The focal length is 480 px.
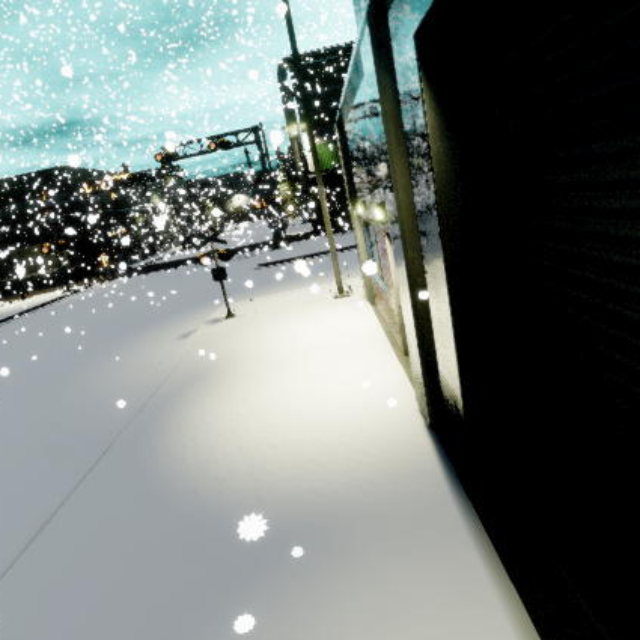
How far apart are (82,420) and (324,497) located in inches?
270

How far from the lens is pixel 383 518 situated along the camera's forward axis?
4.80 meters

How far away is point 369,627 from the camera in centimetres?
366

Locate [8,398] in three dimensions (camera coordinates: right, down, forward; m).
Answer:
(-8.35, 2.10, 12.78)

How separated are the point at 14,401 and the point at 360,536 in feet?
37.3

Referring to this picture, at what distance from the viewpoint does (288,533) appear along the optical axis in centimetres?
487

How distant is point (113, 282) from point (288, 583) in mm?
39441

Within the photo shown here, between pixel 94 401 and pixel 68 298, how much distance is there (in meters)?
27.4

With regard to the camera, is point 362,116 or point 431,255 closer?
point 431,255

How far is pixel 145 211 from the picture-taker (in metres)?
62.8

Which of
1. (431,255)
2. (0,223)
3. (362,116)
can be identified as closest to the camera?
(431,255)

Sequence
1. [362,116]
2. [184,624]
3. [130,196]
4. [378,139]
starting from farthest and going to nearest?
[130,196], [362,116], [378,139], [184,624]

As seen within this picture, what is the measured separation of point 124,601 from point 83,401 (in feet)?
25.7

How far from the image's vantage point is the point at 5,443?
9.61 m

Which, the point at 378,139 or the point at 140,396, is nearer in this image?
the point at 378,139

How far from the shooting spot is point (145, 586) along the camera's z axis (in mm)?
4535

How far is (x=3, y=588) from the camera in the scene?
16.2ft

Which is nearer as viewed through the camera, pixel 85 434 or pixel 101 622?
pixel 101 622

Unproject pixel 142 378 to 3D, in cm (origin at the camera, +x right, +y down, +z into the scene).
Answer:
(-449, 148, 1207)

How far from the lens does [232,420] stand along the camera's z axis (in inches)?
309

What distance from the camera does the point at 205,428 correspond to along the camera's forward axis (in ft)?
25.4

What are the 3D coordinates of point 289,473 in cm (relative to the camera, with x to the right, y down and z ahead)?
(-38, 191, 596)

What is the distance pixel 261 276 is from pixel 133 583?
21951 millimetres
